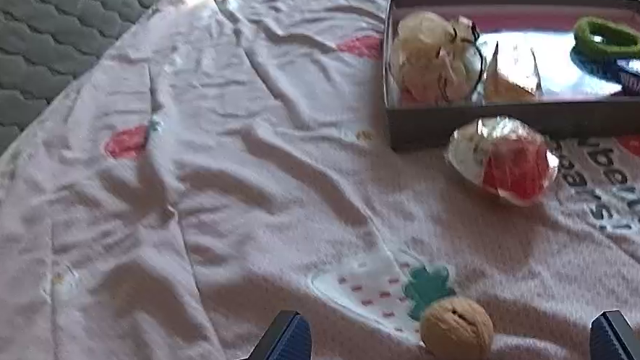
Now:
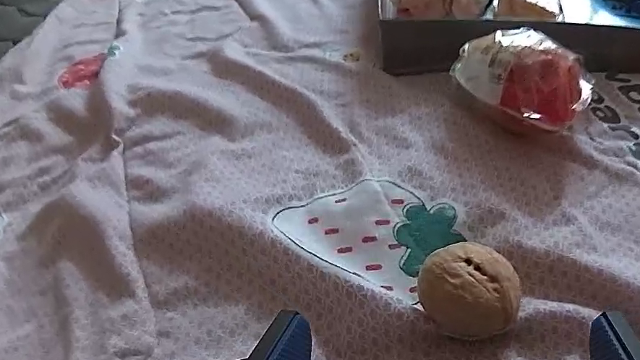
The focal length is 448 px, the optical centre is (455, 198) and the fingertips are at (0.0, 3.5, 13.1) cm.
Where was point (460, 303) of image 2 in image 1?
[448, 342]
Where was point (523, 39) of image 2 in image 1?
[499, 129]
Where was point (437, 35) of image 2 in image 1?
[433, 119]
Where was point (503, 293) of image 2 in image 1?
[479, 334]
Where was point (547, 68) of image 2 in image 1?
[518, 155]
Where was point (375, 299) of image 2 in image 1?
[391, 338]
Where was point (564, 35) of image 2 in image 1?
[539, 113]
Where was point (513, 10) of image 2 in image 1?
[498, 91]
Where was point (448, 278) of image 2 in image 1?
[440, 324]
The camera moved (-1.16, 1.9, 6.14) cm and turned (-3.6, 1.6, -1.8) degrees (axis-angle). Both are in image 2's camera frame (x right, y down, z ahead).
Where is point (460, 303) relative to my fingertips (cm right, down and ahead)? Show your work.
Same point in image 1: (448, 342)
Lens distortion: small
Without the rotation = (448, 342) rotated by (3.6, -1.6, 1.8) degrees = (432, 311)
Parallax in x = 432 - 460 = -28 px
Pixels from centre = 432 - 455 = -23 px
Depth = (focal length * move right - pixels from centre * move ahead) / parallax = (448 * (-1.16) - (-23) * 6.14) / (-28) = (-519.68 - (-141.22)) / (-28) = -378.46 / (-28) = 13.5 cm
Right of the camera = (x - centre x) * depth / focal length = (460 - 455) * 13.5 / 448 = 0.2 cm
Down from the camera = (y - centre y) * depth / focal length = (303 - 198) * 13.5 / 448 = 3.2 cm
From the fingertips = (right, down, depth) - fingertips = (0.2, 3.2, 13.5) - (0.0, 3.5, 13.1) = (0.2, -0.3, 0.4) cm
If I closed now, would that point be between the fingertips? yes
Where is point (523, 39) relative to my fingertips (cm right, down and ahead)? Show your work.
Same point in image 1: (499, 129)
Lens distortion: too large to triangulate
Estimated depth: about 20.7 cm
Right of the camera: about 3.3 cm
Down from the camera: about -7.8 cm
From the fingertips = (right, down, depth) - fingertips = (3.3, -7.8, 20.7) - (0.0, 3.5, 13.1) = (3.3, -11.3, 7.6) cm
If I closed now, would that point be between the fingertips? no
